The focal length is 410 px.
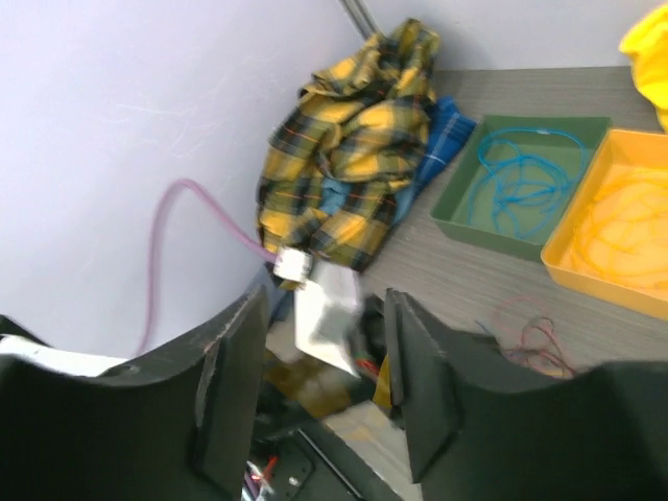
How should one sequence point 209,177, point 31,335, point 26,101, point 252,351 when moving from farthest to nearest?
point 209,177 > point 26,101 > point 31,335 > point 252,351

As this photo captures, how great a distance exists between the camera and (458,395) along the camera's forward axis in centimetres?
6.5

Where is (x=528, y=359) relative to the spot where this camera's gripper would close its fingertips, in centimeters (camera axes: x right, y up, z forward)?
(23.6, -11.4, 34.1)

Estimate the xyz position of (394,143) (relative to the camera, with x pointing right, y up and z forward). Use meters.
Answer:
(0.096, 0.175, 0.673)

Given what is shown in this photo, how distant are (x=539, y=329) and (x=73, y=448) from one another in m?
0.541

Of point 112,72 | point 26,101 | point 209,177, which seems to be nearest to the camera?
point 26,101

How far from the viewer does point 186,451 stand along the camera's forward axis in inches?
2.64

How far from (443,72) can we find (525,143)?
311mm

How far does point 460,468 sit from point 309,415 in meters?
0.280

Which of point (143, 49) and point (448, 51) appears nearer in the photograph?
point (143, 49)

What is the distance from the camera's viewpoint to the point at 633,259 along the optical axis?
478mm

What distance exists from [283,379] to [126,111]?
0.556 m

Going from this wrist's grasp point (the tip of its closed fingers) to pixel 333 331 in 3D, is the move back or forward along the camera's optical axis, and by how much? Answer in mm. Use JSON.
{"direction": "forward", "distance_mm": 120}

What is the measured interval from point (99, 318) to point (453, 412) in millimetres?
798

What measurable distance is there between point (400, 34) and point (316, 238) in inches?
16.10

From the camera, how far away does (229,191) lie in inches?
31.64

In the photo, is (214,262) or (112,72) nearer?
(112,72)

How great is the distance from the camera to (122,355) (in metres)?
0.771

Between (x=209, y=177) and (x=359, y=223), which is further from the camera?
(x=209, y=177)

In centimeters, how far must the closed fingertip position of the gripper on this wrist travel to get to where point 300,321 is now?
13.6

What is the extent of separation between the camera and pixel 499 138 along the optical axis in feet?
2.157

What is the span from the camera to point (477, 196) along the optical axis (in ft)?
2.134

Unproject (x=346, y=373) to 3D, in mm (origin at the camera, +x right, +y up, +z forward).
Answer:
(8, -94, 312)

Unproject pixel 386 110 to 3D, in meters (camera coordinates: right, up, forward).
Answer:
(0.084, 0.230, 0.670)

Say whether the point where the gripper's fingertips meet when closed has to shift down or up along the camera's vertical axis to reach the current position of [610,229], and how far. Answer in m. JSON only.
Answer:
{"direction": "up", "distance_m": 0.044}

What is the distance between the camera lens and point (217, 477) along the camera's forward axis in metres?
0.084

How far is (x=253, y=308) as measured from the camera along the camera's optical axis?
0.118 metres
